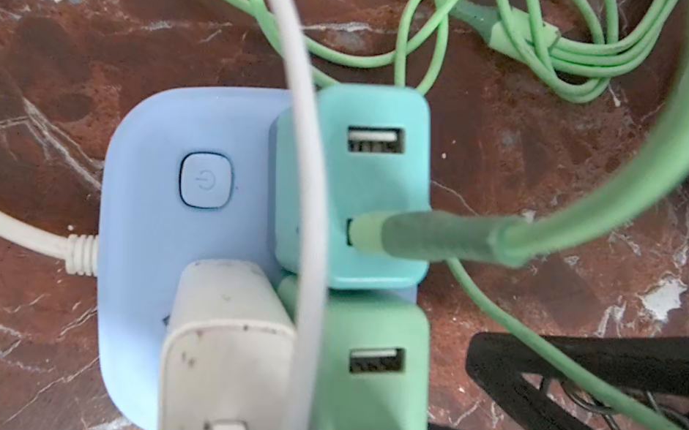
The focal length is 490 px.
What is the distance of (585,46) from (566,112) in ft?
0.08

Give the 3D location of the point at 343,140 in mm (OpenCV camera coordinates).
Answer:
(-1, -15, 105)

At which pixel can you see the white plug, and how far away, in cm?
(228, 357), 8.4 cm

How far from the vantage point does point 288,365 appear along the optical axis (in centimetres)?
8.9

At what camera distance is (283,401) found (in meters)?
0.09

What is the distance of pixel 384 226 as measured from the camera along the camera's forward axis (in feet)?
0.33

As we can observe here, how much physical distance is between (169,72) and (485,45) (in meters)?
0.12

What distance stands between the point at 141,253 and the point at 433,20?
0.414 feet

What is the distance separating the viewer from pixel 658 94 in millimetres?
238

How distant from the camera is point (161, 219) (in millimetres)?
123

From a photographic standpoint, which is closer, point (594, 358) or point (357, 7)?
point (594, 358)

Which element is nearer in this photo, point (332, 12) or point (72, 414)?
point (72, 414)

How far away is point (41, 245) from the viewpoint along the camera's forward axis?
0.468ft

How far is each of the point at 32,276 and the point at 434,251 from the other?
13.2cm

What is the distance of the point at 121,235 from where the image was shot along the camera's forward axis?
121mm

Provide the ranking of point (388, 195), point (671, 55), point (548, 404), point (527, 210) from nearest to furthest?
point (388, 195) < point (548, 404) < point (527, 210) < point (671, 55)

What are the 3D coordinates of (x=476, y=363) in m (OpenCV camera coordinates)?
(0.039, 0.044, 0.174)

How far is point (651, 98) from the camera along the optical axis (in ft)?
0.78
